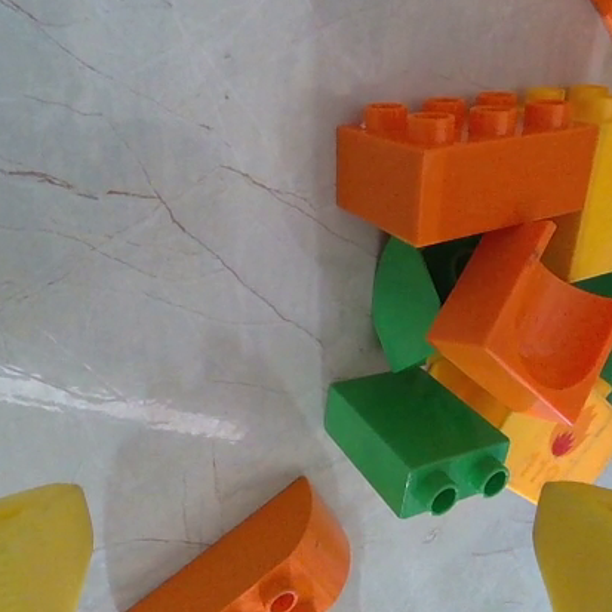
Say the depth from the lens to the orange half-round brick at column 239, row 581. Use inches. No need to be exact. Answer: 6
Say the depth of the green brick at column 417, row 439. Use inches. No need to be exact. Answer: 6
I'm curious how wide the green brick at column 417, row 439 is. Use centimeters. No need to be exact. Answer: 4
